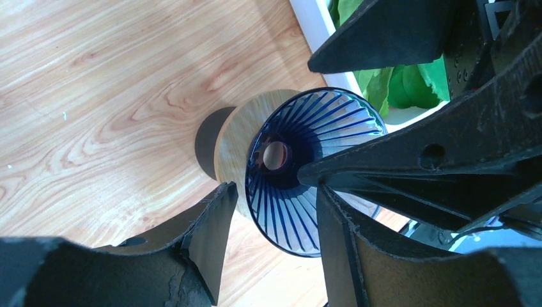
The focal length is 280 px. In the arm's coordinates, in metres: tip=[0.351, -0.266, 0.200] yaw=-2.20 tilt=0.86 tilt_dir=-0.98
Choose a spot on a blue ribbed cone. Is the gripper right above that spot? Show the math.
Blue ribbed cone: at (333, 122)
Where the gripper would land: (256, 179)
Gap right in the image ≈ 0.047 m
Gap up in the image ≈ 0.037 m
Image right, in the arm's axes = (cos(yaw), sin(yaw)) = (cos(-2.20), sin(-2.20)) = (-0.589, -0.808)
Image up, in the arm's axes = (-sin(yaw), cos(yaw)) = (0.808, -0.589)
Move = gap right · image right + gap up · image up = 0.047 · (-0.589, -0.808) + 0.037 · (0.808, -0.589) = (0.002, -0.060) m
Target = tip + move = (0.351, -0.266) + (0.002, -0.060) = (0.353, -0.326) m
Length of the move = √(0.002² + (-0.060)²) = 0.060 m
Lined up (within 0.02 m)? 0.060 ≥ 0.02, so no
